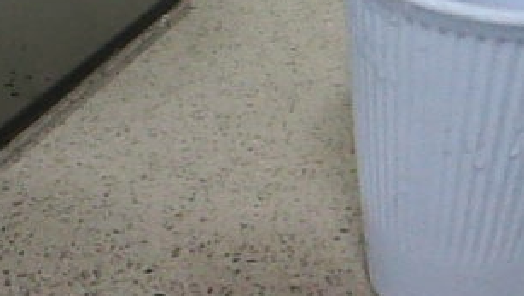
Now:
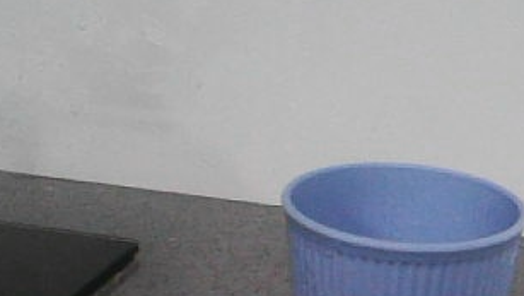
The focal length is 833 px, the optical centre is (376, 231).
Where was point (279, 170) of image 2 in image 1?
out of view
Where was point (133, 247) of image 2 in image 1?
out of view
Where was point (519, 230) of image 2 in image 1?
out of view
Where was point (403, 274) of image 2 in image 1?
[497, 55]
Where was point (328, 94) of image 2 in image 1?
out of view
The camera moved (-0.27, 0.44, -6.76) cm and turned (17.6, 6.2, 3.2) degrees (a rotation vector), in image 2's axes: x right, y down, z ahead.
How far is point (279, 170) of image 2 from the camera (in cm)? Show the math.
In image 1: out of view, so can't triangulate
Estimated depth ≈ 57.8 cm
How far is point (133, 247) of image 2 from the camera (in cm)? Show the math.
In image 1: out of view, so can't triangulate
Estimated depth ≈ 47.5 cm
